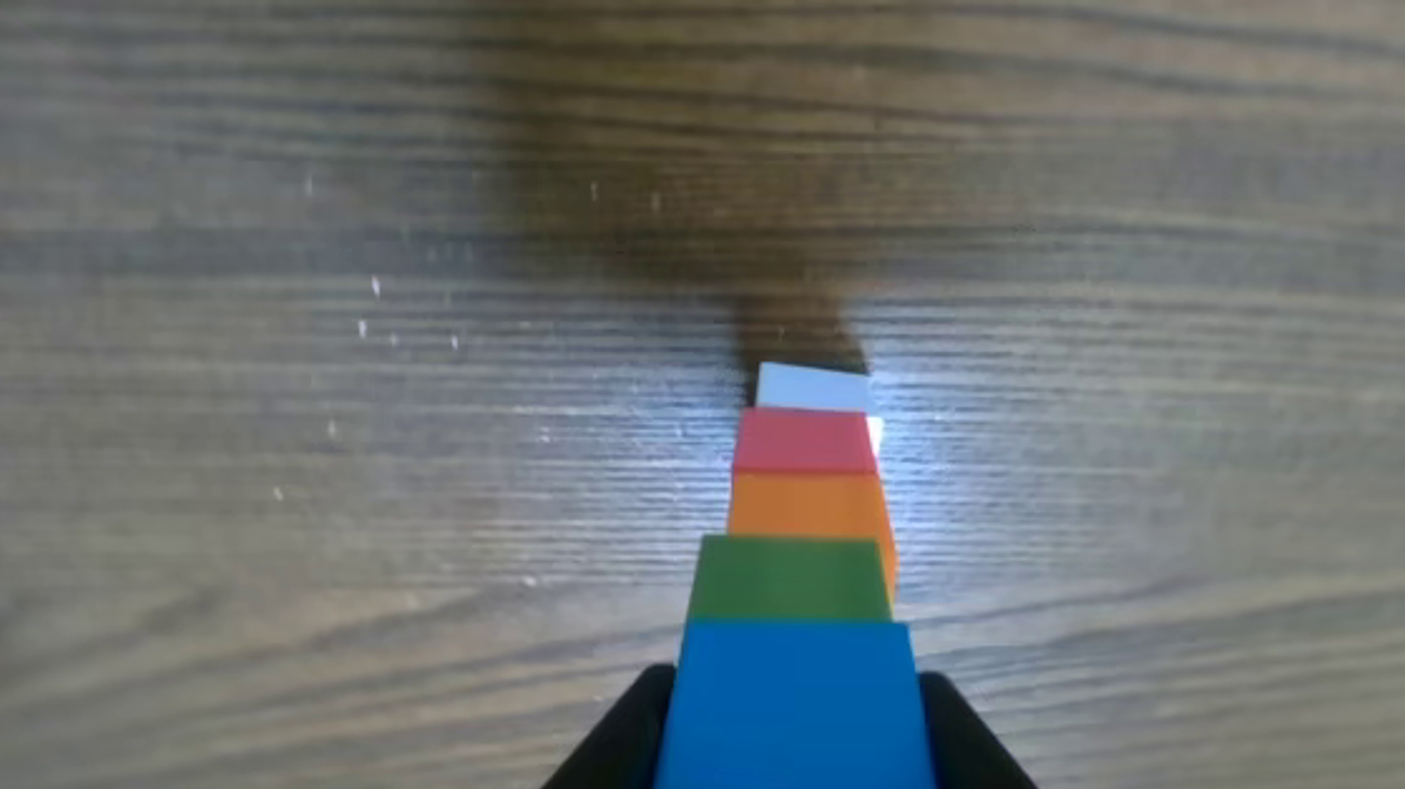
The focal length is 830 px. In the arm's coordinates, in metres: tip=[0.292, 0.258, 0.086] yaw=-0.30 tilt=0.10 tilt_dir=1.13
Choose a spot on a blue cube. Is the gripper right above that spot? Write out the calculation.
Blue cube: pixel (795, 729)
Where the gripper would land: (793, 713)
Gap right in the image ≈ 0.001 m
Gap up in the image ≈ 0.009 m
Image right, in the arm's axes = (cos(yaw), sin(yaw)) = (cos(-0.30), sin(-0.30)) = (0.955, -0.296)
Image up, in the arm's axes = (-sin(yaw), cos(yaw)) = (0.296, 0.955)
Move = gap right × image right + gap up × image up = 0.001 × (0.955, -0.296) + 0.009 × (0.296, 0.955) = (0.004, 0.008) m
New position = tip + move = (0.292, 0.258) + (0.004, 0.008) = (0.296, 0.266) m
Length of the move = √(0.004² + 0.008²) = 0.009 m
Lined up (within 0.02 m)? 0.009 < 0.02, so yes
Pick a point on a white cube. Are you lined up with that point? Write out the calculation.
White cube: pixel (813, 390)
Where the gripper would land: (793, 713)
Gap right in the image ≈ 0.004 m
Gap up in the image ≈ 0.010 m
Image right, in the arm's axes = (cos(yaw), sin(yaw)) = (cos(-0.30), sin(-0.30)) = (0.955, -0.296)
Image up, in the arm's axes = (-sin(yaw), cos(yaw)) = (0.296, 0.955)
Move = gap right × image right + gap up × image up = 0.004 × (0.955, -0.296) + 0.010 × (0.296, 0.955) = (0.007, 0.008) m
New position = tip + move = (0.292, 0.258) + (0.007, 0.008) = (0.299, 0.266) m
Length of the move = √(0.007² + 0.008²) = 0.011 m
Lined up (within 0.02 m)? 0.011 < 0.02, so yes
